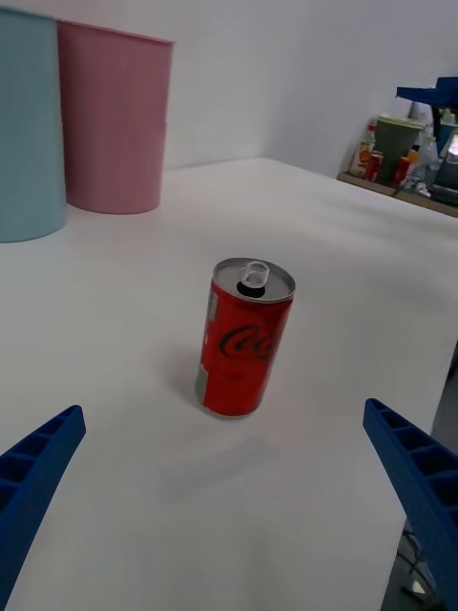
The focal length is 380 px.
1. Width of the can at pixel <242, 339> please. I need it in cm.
4.8
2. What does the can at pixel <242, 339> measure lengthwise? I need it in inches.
4.3
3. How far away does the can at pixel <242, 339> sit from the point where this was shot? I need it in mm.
226
